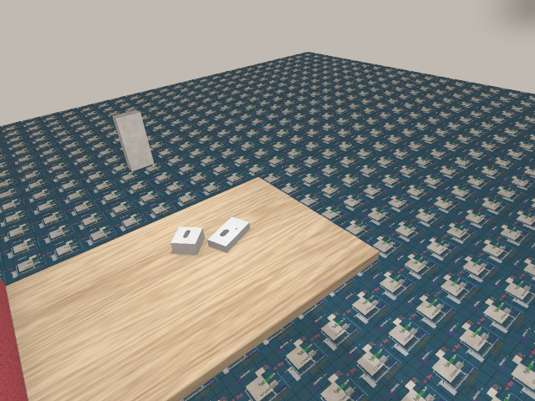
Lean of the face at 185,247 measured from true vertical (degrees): 2°
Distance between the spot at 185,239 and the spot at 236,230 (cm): 13.4 cm
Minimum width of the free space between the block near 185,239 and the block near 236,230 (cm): 2.0 cm
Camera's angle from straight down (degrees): 56°
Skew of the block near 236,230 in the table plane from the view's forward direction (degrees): 32°
